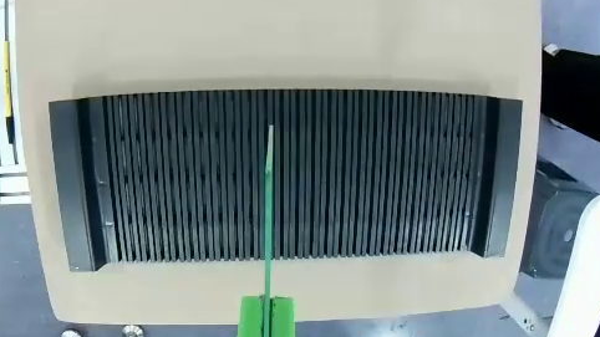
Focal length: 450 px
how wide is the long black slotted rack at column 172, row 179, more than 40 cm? no
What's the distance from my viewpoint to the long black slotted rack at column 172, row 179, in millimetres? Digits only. 444
